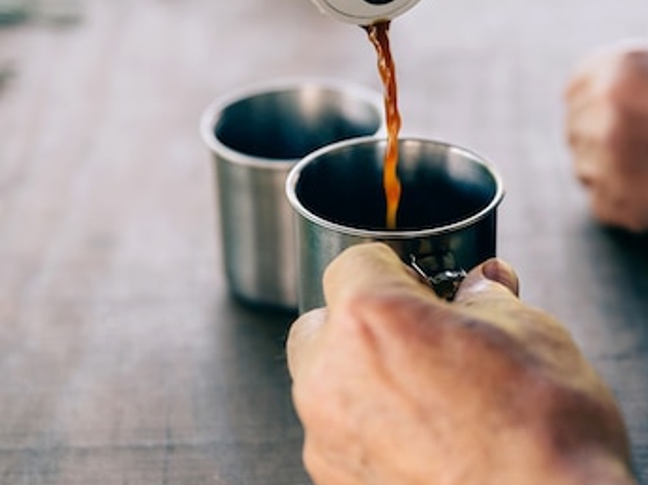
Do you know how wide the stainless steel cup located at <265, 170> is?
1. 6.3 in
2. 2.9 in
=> 2
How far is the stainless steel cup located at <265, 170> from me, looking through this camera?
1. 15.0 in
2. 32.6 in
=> 2
